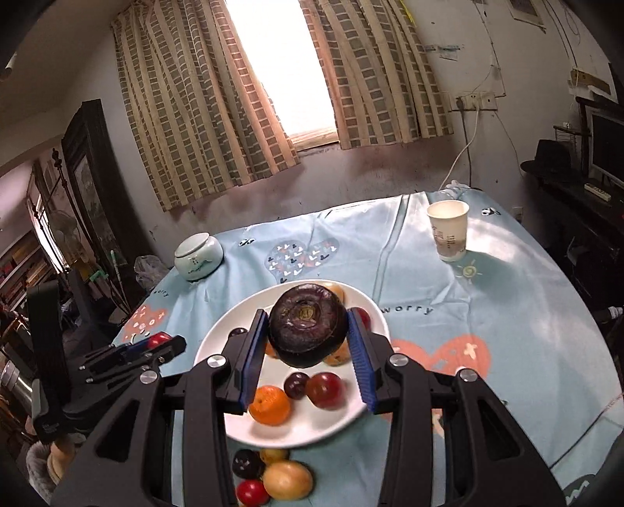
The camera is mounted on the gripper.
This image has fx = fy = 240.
Point (x=114, y=258) is at a depth of 51.8 inches.
Point (x=109, y=319) sits deeper in the scene than point (x=260, y=54), by 40.0 inches.
When point (x=350, y=254) and point (x=276, y=323) are compared by camera distance, the farther is point (x=350, y=254).
The depth offset of point (x=278, y=376) relative to point (x=288, y=446) is 4.0 inches.
